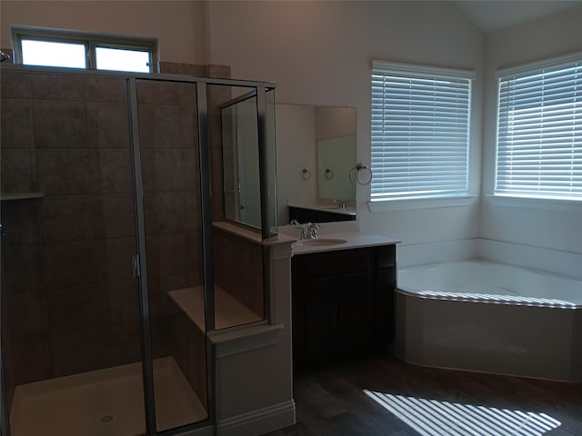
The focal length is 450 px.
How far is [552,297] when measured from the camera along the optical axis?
137 inches

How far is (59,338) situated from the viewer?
2832mm

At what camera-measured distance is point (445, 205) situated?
4172 mm

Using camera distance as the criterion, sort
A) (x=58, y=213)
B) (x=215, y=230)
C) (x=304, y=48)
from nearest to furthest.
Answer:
(x=215, y=230)
(x=58, y=213)
(x=304, y=48)

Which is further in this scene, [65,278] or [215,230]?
[65,278]

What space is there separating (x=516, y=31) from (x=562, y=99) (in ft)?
2.50

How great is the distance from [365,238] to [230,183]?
1.22 metres

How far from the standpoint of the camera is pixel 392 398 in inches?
108

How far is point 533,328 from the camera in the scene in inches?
115

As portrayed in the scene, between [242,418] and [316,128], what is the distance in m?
2.11

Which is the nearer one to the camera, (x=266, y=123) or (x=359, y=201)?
(x=266, y=123)

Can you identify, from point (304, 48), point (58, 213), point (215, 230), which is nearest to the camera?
point (215, 230)

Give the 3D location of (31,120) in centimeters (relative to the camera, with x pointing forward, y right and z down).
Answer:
(261, -151, -57)

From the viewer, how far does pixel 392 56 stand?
377 centimetres

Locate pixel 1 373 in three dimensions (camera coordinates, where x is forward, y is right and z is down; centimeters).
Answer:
(202, -130, 70)

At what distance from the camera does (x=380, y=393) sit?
2791mm

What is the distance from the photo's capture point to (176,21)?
9.84 feet

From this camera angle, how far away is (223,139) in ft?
8.70

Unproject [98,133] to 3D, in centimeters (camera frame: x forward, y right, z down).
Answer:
(277, -119, -52)

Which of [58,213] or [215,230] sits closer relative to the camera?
[215,230]

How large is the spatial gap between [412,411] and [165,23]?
2869 mm

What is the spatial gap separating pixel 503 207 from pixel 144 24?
338 centimetres

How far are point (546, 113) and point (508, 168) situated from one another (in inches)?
22.4
